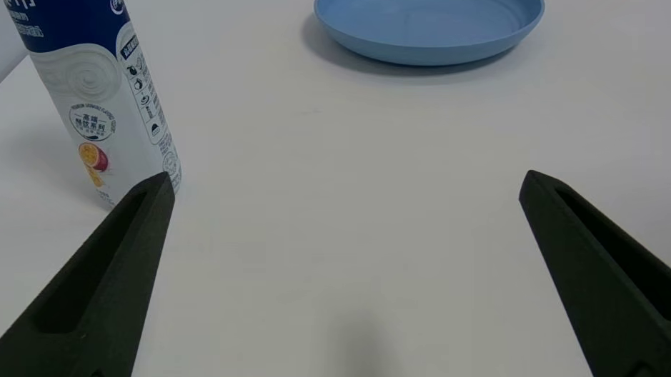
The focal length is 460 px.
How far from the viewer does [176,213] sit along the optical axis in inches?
10.33

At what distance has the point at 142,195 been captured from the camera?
106 millimetres

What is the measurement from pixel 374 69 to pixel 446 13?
4.57 inches

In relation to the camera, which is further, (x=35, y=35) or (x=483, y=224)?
(x=483, y=224)

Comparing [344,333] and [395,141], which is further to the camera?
[395,141]

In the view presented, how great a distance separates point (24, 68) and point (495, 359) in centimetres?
46.2

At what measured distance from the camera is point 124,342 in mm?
83

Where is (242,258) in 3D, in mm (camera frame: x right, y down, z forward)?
(-48, 36, 234)

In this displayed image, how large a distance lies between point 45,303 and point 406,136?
10.22 inches

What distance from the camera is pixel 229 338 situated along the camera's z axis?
0.20m

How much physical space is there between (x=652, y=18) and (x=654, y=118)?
180 millimetres

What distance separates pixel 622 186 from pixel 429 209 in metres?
0.11

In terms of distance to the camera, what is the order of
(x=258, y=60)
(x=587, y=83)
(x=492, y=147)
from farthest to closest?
(x=258, y=60) → (x=587, y=83) → (x=492, y=147)

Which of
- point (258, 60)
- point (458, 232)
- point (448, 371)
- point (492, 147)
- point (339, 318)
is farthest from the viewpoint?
point (258, 60)

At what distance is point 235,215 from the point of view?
0.26 metres

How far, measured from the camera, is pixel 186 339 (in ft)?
0.66

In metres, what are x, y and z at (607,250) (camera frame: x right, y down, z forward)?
(0.054, 0.013, 0.093)

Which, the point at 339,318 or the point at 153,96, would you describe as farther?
the point at 153,96

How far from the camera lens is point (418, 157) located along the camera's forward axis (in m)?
0.29

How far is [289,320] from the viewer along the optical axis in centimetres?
20.5

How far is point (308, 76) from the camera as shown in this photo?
381 mm

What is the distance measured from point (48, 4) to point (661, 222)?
11.99 inches

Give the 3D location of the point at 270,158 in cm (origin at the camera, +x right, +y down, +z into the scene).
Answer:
(-4.2, -1.9, 29.8)
